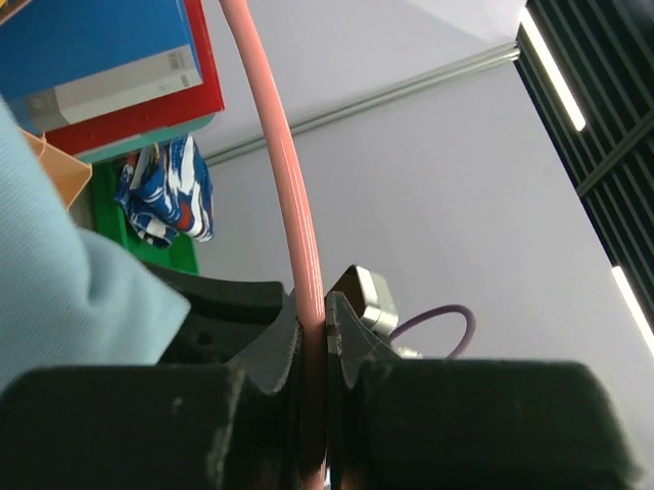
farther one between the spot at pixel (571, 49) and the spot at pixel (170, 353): the spot at pixel (571, 49)
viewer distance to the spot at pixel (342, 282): 23.2 cm
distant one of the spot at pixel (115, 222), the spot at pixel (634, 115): the spot at pixel (634, 115)
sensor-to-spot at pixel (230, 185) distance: 110.0 cm
